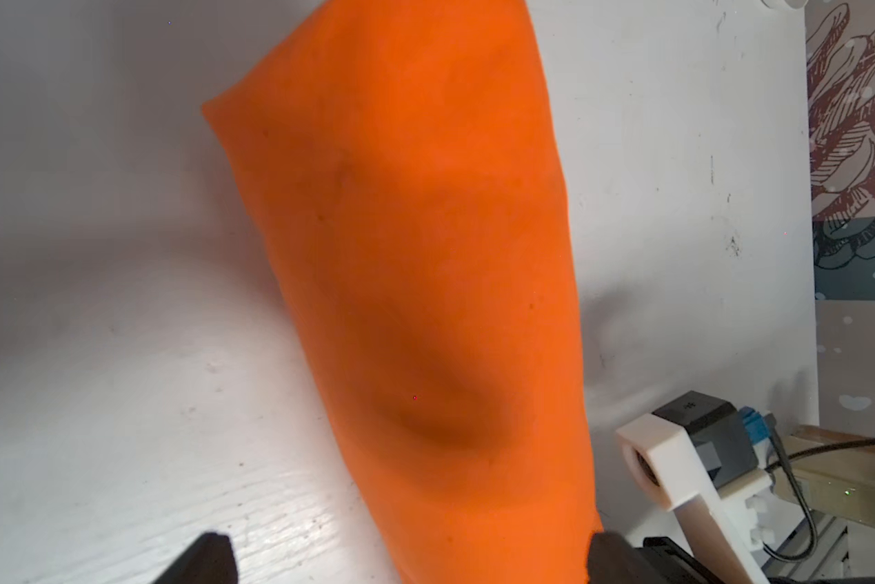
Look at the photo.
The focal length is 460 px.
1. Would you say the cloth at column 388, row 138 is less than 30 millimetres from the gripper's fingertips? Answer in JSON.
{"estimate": false}
